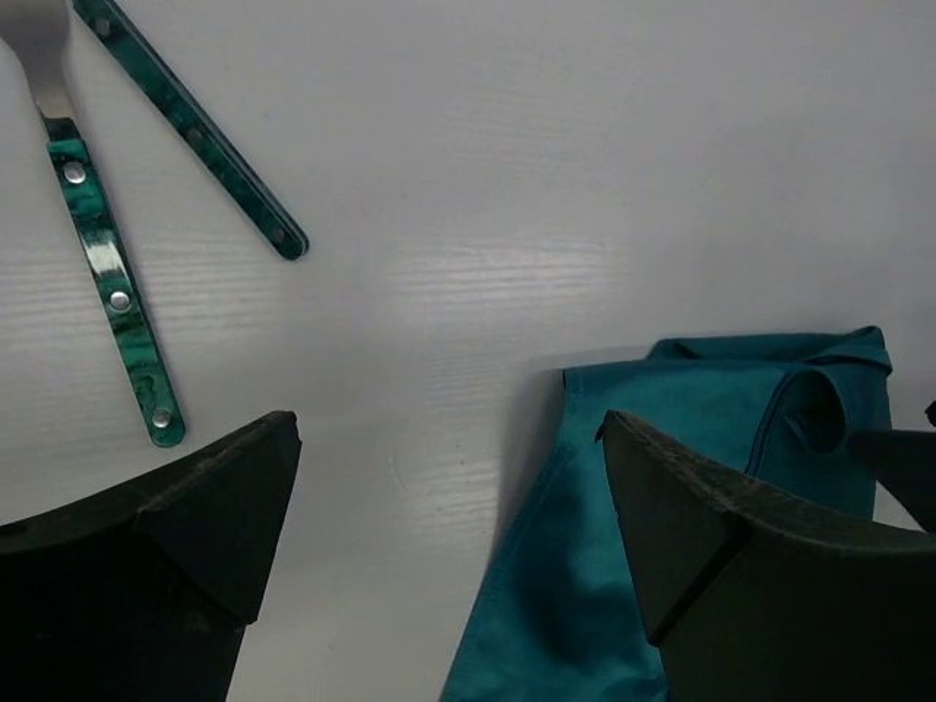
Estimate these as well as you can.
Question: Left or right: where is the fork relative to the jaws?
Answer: left

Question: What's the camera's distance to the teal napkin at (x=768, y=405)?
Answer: 0.30 meters

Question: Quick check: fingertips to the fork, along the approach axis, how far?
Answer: 0.13 meters

